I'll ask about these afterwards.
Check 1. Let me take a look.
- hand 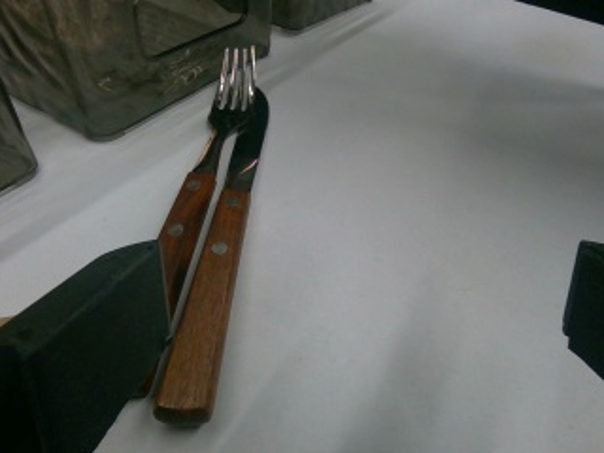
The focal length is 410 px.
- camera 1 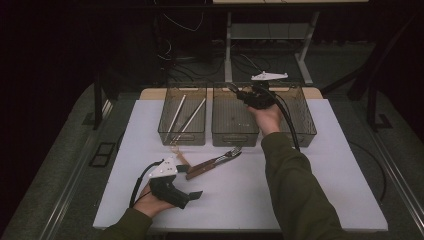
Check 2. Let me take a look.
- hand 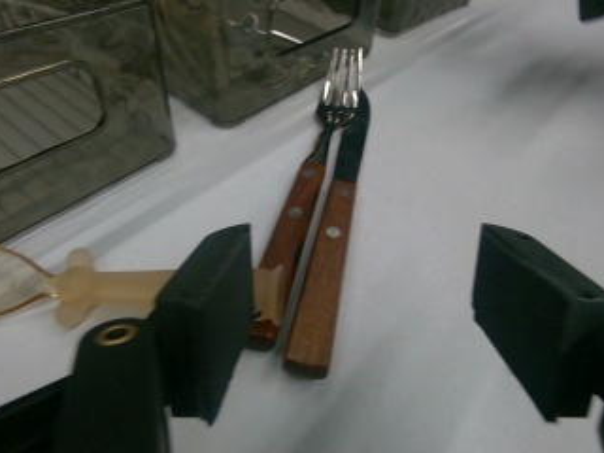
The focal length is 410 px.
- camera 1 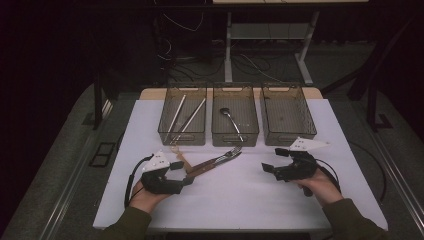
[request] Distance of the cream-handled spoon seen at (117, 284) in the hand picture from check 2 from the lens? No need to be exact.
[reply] 0.15 meters
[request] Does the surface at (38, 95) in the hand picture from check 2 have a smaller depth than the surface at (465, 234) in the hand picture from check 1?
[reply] No
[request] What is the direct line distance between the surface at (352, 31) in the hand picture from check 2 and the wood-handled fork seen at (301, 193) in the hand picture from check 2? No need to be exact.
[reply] 0.14 meters
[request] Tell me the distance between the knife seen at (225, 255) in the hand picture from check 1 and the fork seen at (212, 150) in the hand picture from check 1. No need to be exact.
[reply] 0.08 meters
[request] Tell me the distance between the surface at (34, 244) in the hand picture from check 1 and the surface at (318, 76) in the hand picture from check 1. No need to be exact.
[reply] 0.20 meters
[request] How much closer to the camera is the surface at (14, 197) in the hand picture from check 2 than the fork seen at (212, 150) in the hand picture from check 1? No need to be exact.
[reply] 0.05 meters
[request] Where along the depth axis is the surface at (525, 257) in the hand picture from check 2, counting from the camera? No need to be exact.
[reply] 0.08 meters
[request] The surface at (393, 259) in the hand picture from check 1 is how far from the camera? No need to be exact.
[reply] 0.18 meters
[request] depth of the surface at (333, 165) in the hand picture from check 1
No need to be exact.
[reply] 0.22 meters
